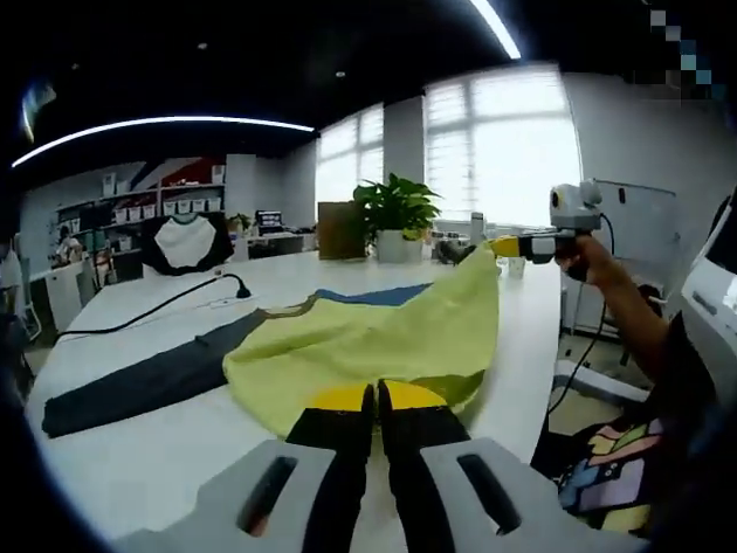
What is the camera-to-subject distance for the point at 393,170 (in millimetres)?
2912

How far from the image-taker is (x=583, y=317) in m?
1.485

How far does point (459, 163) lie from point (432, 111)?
785 millimetres

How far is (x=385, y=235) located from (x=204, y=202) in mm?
4613

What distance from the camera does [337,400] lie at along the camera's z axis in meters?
0.088

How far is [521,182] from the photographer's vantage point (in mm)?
1893

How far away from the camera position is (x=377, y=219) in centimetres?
98.2

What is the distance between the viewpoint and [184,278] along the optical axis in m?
0.717

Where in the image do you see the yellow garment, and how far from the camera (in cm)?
(359,345), 27.7 cm

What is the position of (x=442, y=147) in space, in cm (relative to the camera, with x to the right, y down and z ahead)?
(82.5, -145.1, 241.1)

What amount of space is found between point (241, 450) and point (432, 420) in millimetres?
172

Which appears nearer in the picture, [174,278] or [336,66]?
[174,278]

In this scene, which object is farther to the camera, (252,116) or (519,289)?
(252,116)

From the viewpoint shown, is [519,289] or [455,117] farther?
[455,117]

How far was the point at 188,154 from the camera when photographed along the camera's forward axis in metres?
3.555

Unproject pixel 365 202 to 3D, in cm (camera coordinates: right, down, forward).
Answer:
(-1.4, -32.1, 104.0)

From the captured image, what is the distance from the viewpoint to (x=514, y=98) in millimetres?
1665

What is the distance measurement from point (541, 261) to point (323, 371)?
0.306m
